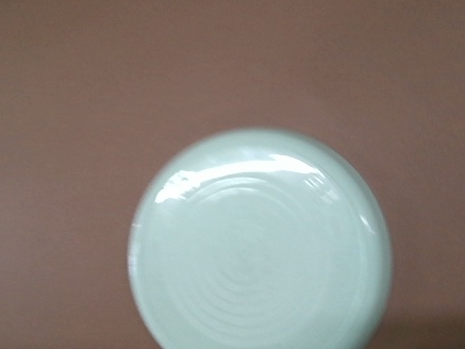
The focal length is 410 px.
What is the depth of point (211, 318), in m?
0.278
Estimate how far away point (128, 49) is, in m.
0.329
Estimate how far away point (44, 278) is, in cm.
33.8
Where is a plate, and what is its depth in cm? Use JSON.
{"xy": [260, 249], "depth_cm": 26.9}
